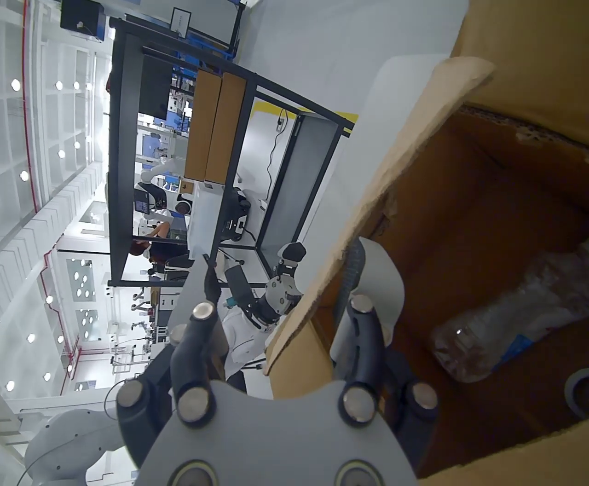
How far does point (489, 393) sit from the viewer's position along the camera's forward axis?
225 millimetres

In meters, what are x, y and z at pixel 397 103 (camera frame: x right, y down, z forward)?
(0.198, -0.252, 0.377)

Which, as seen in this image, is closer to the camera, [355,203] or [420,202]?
[420,202]

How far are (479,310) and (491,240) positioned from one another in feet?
0.267

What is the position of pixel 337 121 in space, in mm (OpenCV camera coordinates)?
(178, -434, 764)

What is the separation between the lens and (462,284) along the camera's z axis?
26.0 cm

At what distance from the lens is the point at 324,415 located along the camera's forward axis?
0.175 ft

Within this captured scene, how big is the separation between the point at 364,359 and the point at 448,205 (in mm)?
251

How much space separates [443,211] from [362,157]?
0.767 feet

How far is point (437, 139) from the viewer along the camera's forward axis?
0.182m

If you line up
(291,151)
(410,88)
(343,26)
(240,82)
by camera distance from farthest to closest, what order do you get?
(343,26) → (291,151) → (240,82) → (410,88)

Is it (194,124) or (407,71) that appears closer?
(407,71)

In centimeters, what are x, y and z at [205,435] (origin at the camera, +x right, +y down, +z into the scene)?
(-1.9, 4.4, 5.0)

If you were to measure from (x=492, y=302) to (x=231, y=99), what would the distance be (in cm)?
74.0

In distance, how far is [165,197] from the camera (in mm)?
2166

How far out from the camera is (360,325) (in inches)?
3.00

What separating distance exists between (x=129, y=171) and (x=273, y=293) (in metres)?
0.719

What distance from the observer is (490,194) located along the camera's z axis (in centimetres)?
23.9

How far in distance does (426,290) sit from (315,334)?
0.556 ft

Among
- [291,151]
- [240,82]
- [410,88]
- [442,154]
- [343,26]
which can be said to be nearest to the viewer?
[442,154]

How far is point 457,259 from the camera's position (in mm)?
267

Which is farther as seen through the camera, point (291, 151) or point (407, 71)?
point (291, 151)

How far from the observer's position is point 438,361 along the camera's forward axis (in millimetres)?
276
